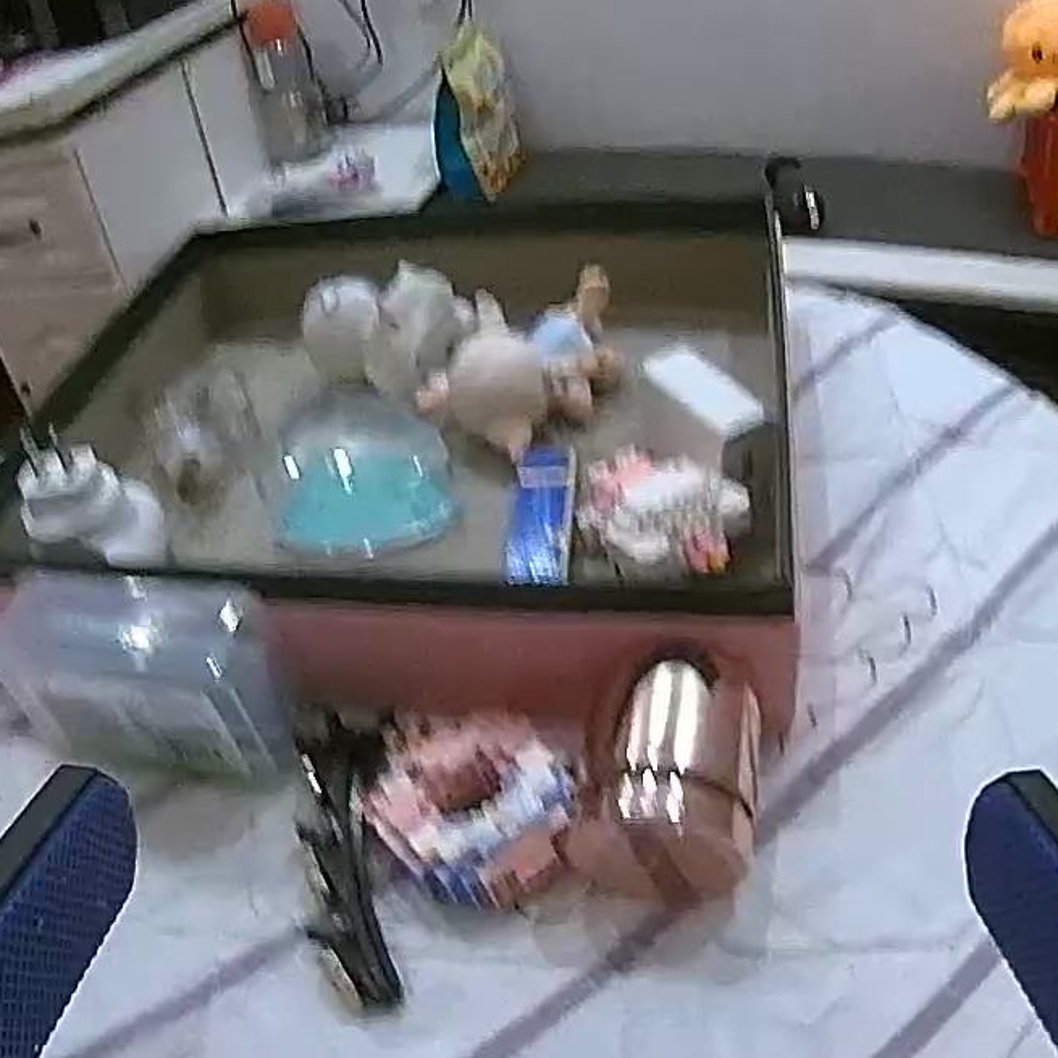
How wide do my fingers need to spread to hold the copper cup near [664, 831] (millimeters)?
41 mm
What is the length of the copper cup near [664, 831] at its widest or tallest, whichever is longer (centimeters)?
6.3 cm
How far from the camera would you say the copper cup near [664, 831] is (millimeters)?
217 mm
